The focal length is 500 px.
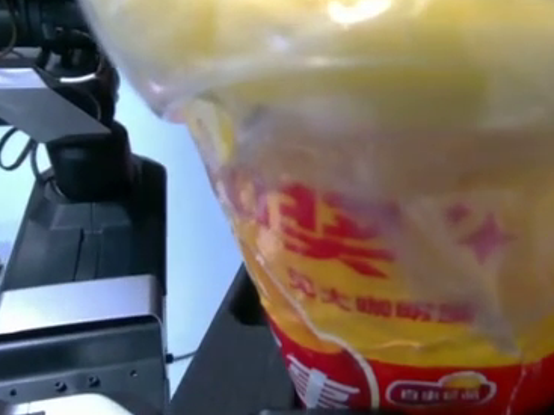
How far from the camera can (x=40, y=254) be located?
0.49 meters

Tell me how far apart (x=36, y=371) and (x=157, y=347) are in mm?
91

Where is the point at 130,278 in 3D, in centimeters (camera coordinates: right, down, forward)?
(-13.1, 6.5, 47.9)

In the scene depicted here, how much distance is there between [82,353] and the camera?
431 millimetres

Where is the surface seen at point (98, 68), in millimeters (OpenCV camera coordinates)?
(-154, -123, 459)

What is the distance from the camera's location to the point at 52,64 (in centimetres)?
45.1

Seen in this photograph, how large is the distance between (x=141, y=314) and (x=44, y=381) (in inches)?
3.31

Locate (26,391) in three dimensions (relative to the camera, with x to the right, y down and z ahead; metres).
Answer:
(-0.192, 0.143, 0.419)

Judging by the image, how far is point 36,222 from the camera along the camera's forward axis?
52.5 cm

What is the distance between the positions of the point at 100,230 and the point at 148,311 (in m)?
0.12

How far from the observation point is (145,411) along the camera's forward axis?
41.0cm

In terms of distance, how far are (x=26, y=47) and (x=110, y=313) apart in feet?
0.77

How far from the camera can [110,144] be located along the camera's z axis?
0.52 metres

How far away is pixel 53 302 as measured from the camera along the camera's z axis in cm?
45.2

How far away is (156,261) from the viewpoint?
505mm

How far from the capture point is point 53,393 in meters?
0.42

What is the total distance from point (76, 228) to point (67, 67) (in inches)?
6.23
